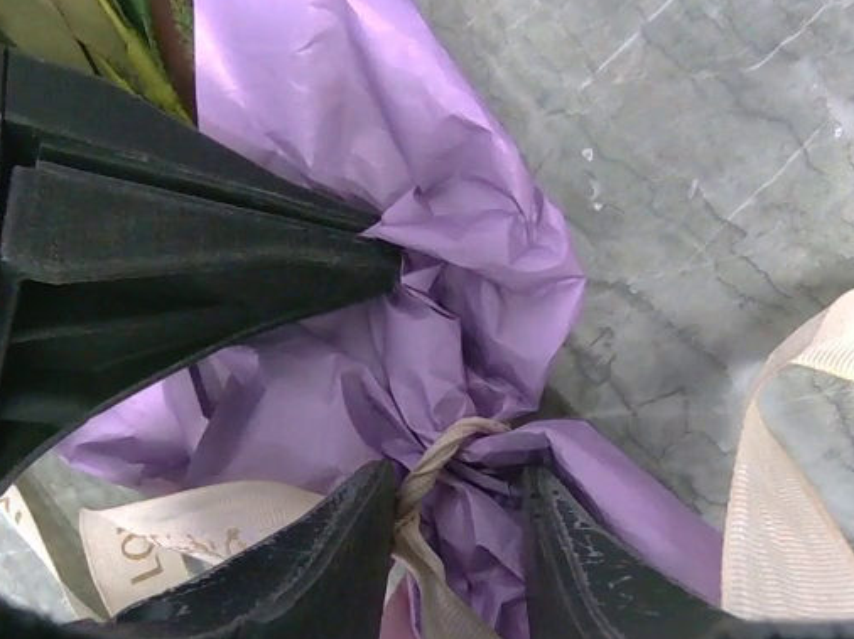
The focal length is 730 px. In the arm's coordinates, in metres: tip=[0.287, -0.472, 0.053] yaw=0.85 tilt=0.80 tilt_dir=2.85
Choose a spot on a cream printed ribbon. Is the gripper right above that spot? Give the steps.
Cream printed ribbon: pixel (417, 491)
Going straight down, the gripper lands at: (457, 480)
Gap right in the picture ≈ -0.006 m
Gap up in the picture ≈ -0.002 m
Picture right, in the arm's axes = (cos(yaw), sin(yaw)) = (cos(0.85), sin(0.85)) = (0.660, 0.751)
Picture up, in the arm's axes = (-sin(yaw), cos(yaw)) = (-0.751, 0.660)
Move = gap right · picture right + gap up · picture up = -0.006 · (0.660, 0.751) + (-0.002) · (-0.751, 0.660) = (-0.002, -0.006) m
Goal = tip + move = (0.287, -0.472) + (-0.002, -0.006) = (0.285, -0.478) m
Distance to move = √((-0.002)² + (-0.006)²) = 0.006 m
Lined up (within 0.02 m)? 0.006 < 0.02, so yes
